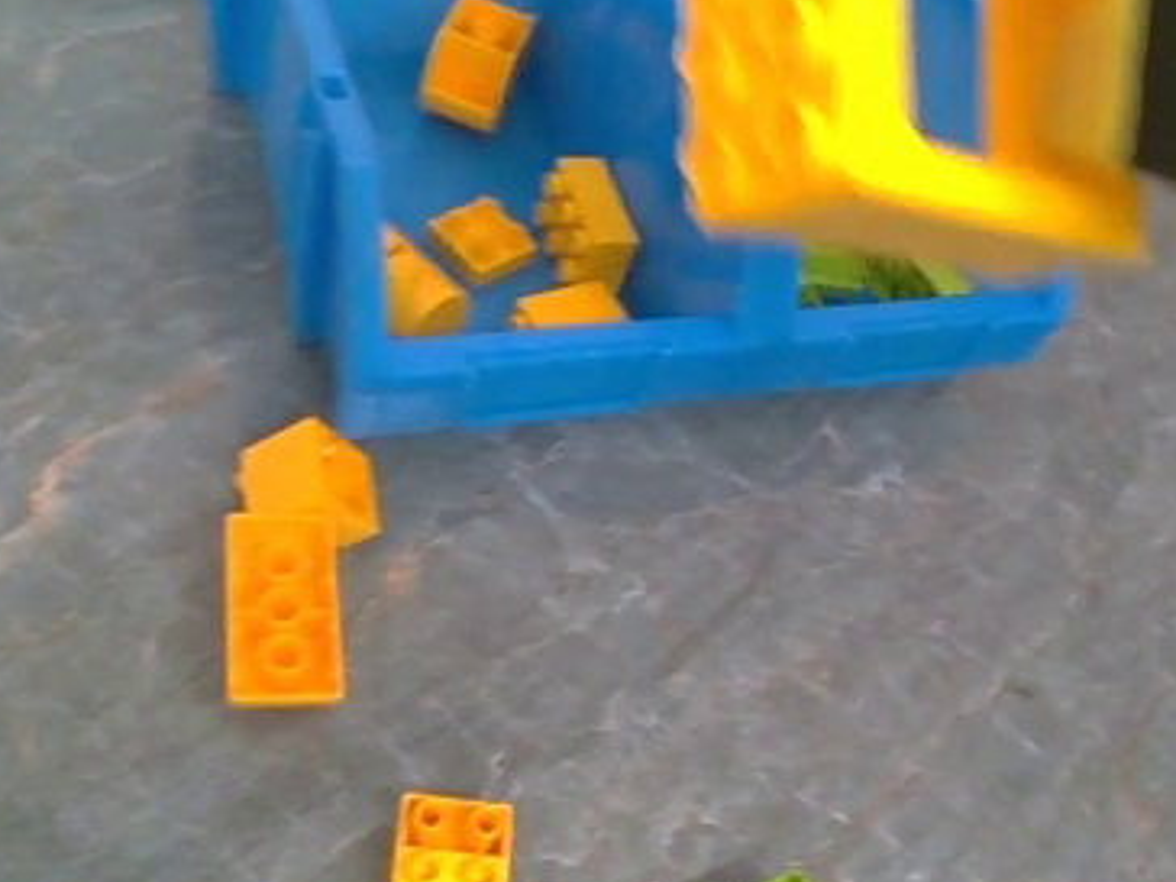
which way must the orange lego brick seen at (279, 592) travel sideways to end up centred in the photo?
right
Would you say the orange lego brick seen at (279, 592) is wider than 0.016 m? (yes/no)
yes
